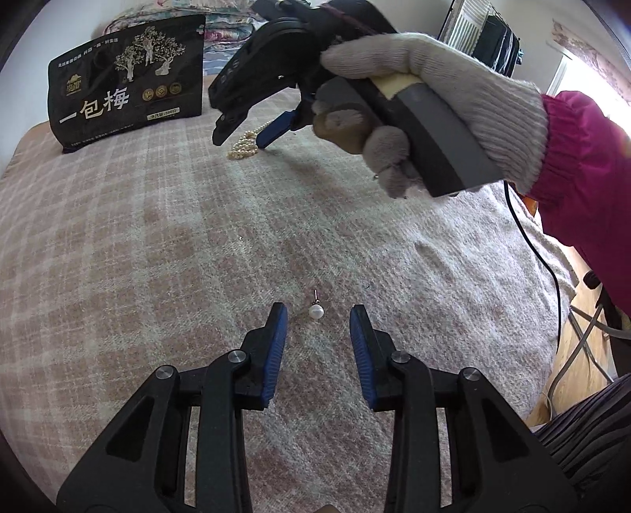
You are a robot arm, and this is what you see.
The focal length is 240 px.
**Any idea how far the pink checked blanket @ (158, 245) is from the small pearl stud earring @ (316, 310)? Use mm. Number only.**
120

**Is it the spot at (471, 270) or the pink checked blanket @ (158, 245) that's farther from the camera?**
spot at (471, 270)

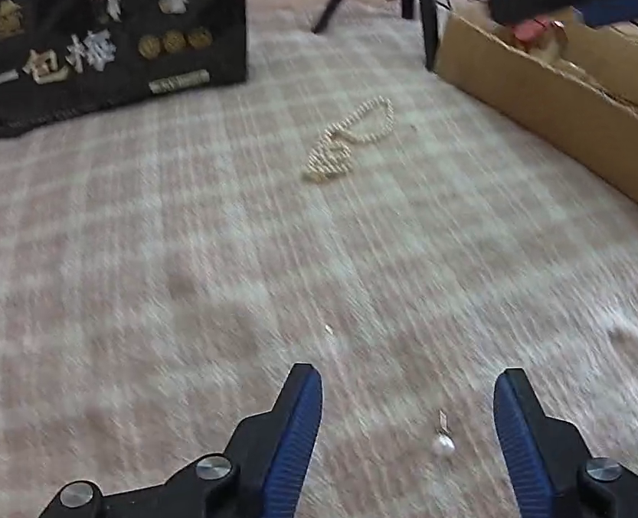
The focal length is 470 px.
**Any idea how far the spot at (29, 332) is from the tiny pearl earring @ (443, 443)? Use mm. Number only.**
209

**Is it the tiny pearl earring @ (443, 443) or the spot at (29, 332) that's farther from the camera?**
spot at (29, 332)

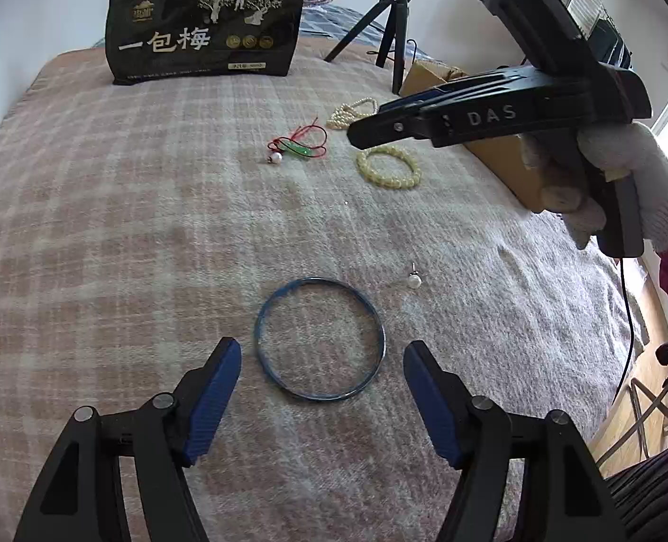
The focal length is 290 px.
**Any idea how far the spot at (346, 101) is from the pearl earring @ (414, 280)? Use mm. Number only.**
242

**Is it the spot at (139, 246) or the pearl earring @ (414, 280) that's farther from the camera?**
pearl earring @ (414, 280)

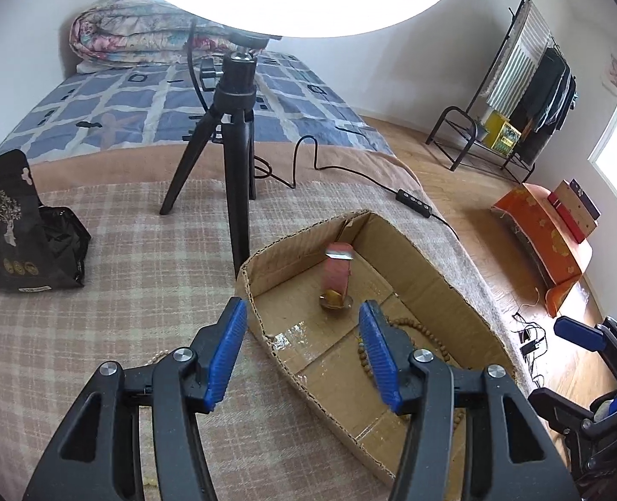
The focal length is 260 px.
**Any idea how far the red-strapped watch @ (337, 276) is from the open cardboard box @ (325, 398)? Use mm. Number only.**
108

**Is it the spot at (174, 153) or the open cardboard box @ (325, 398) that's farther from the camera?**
spot at (174, 153)

